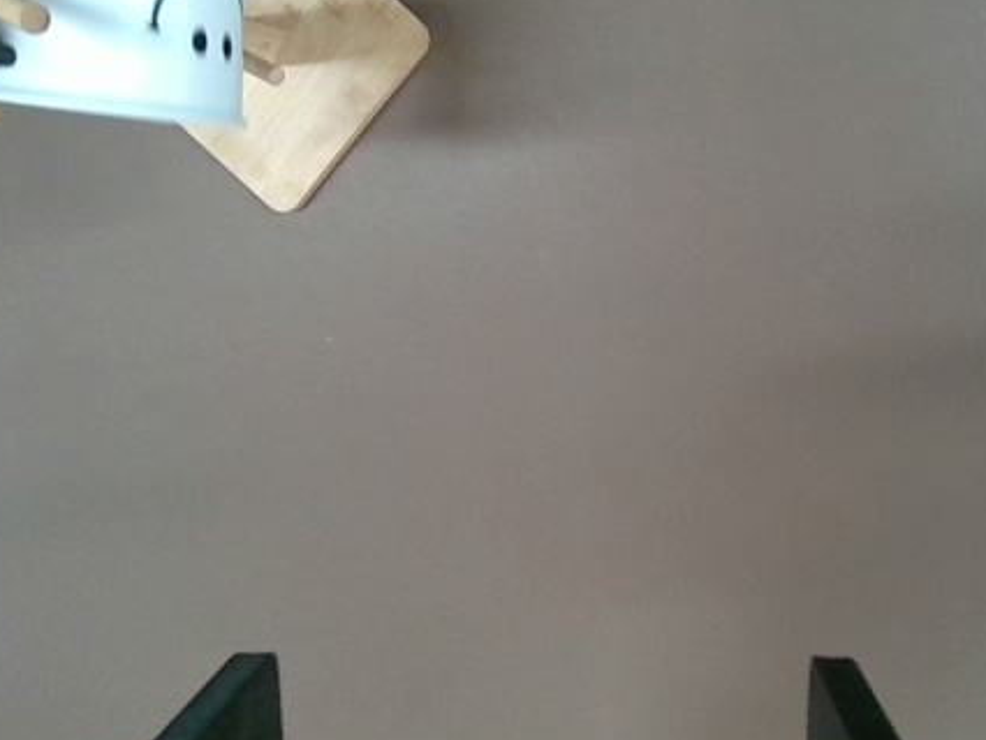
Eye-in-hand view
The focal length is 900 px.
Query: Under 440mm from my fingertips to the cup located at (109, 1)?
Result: Yes.
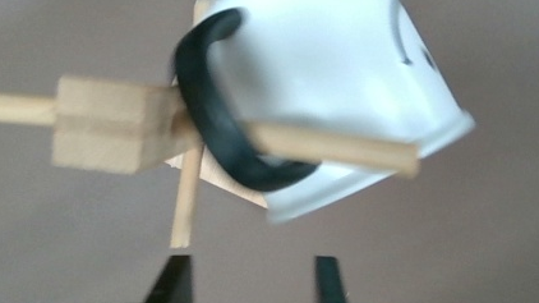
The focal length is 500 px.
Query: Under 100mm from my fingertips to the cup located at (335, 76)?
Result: Yes.
